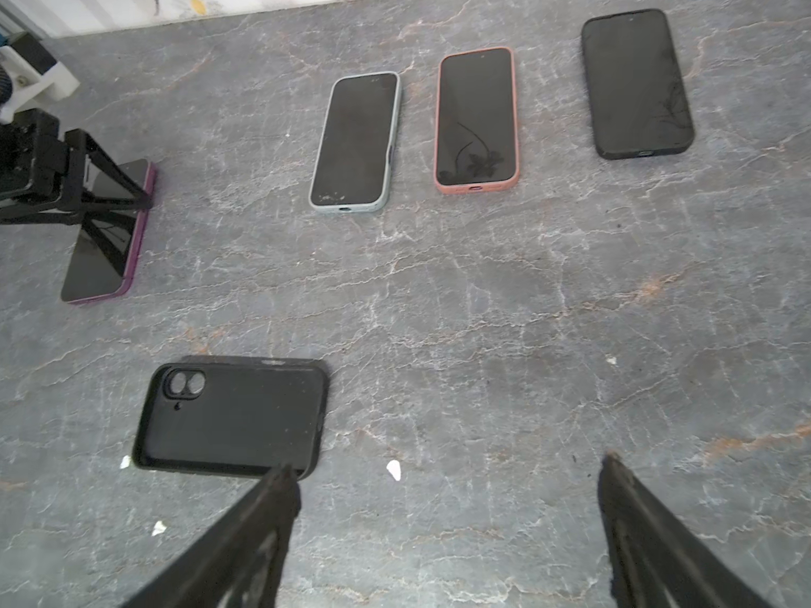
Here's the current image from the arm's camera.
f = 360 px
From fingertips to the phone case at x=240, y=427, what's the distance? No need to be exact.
The gap is 24 centimeters.
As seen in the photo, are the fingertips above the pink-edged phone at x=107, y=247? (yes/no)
No.
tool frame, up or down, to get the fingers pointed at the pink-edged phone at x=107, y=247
Move the gripper down.
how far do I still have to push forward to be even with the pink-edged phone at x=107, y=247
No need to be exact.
27 centimeters in the pointing direction.
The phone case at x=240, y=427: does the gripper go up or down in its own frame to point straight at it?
Move the gripper down.
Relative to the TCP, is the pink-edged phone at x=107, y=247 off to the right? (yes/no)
No.
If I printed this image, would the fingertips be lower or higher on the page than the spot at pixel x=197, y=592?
In the image, the fingertips appear higher than the spot at pixel x=197, y=592.
